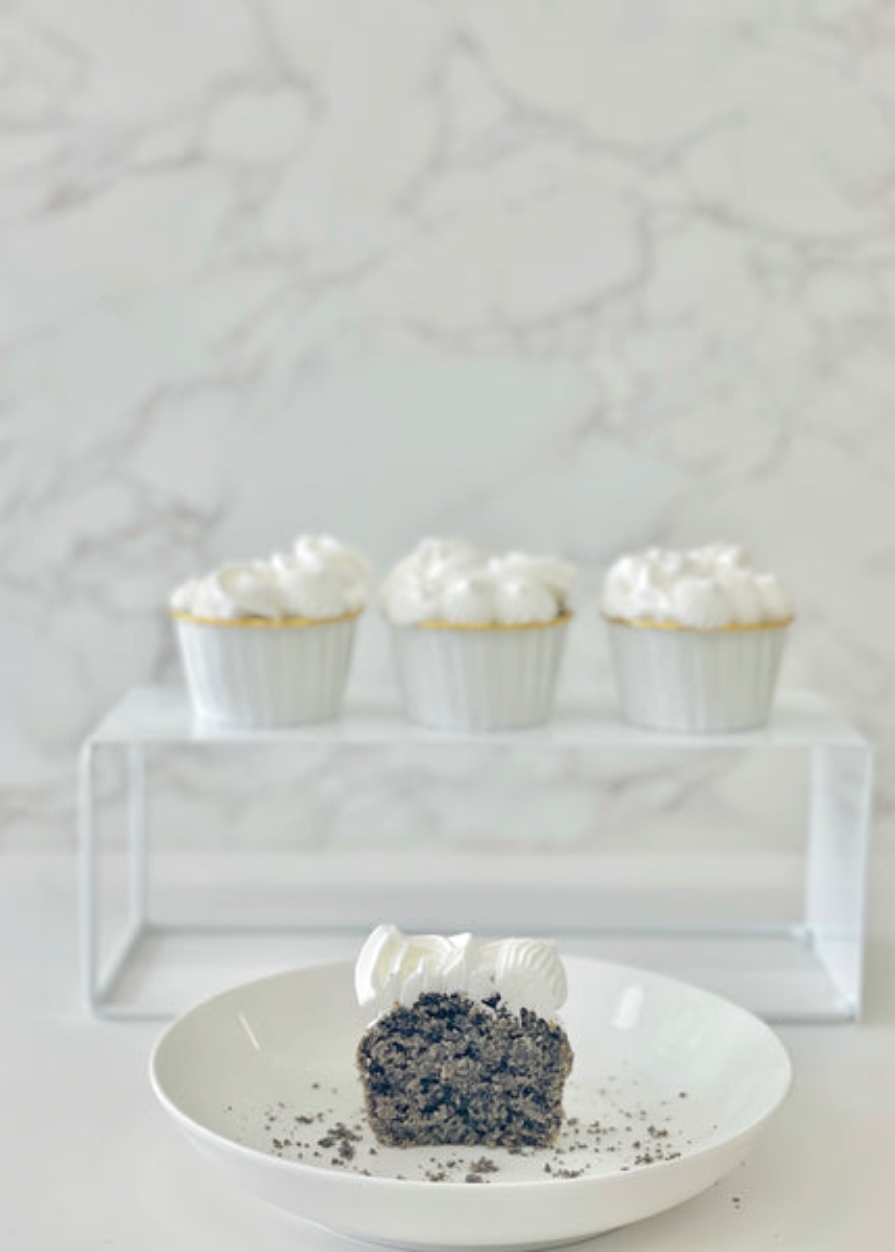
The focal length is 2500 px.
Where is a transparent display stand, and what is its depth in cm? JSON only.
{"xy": [455, 887], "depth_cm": 103.1}
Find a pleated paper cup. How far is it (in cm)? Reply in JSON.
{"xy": [265, 668], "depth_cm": 90.3}
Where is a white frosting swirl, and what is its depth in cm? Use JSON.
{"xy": [457, 971], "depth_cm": 76.4}
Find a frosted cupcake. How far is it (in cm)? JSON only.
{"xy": [272, 635], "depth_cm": 89.7}
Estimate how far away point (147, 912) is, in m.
0.992
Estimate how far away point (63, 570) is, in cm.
103.1
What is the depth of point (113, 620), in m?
1.036
